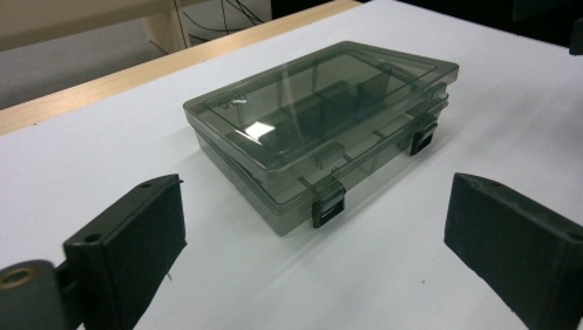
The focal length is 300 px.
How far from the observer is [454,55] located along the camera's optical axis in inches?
14.40

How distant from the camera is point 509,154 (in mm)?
245

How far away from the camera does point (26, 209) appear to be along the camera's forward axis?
323 millimetres

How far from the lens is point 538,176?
224 mm

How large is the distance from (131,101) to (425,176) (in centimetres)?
41.9

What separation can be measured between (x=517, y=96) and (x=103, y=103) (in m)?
0.539

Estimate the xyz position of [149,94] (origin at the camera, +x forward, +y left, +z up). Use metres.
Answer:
(0.451, 0.216, 0.108)

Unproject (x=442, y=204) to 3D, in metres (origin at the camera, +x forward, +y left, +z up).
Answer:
(0.218, -0.110, -0.029)

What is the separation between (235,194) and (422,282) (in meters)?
0.164

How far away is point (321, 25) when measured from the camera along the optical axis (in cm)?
49.7

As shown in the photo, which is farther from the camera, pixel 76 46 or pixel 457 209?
pixel 76 46

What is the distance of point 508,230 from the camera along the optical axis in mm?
71

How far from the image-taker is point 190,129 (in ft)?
1.175

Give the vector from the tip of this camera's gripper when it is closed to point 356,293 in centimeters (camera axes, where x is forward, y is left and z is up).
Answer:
(7.4, -3.1, -7.3)

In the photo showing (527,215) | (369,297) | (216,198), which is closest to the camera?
(527,215)

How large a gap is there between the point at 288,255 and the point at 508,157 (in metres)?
0.196

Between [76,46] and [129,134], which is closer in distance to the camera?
[129,134]

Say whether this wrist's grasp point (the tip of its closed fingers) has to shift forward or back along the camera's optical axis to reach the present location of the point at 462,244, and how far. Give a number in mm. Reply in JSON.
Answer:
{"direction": "back", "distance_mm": 30}

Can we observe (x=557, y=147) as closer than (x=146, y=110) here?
Yes

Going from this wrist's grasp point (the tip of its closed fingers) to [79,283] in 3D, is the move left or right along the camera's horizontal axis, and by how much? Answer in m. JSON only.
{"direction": "left", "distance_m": 0.051}

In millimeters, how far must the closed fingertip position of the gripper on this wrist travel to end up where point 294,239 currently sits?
121

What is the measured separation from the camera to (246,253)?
8.89 inches

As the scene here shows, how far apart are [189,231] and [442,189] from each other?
208 millimetres

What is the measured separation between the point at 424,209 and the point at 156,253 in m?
0.194

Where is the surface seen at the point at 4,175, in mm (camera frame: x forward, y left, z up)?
(375, 363, -13)

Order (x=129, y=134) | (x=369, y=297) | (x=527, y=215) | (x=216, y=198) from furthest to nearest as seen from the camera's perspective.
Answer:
1. (x=129, y=134)
2. (x=216, y=198)
3. (x=369, y=297)
4. (x=527, y=215)

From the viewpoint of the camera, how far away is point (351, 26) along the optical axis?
46.8 cm
